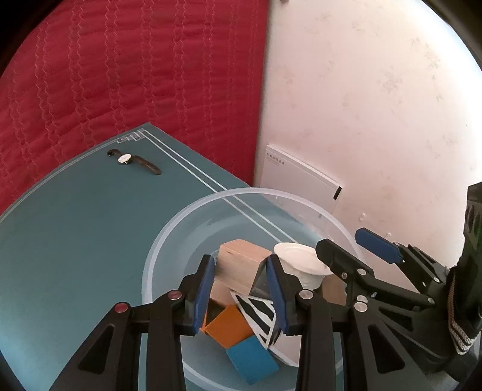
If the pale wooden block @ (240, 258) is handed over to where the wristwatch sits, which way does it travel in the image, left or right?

left

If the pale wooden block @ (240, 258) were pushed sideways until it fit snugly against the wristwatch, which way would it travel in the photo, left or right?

left

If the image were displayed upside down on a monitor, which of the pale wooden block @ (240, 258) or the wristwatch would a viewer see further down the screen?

the wristwatch

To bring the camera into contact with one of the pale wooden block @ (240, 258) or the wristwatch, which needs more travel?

the wristwatch

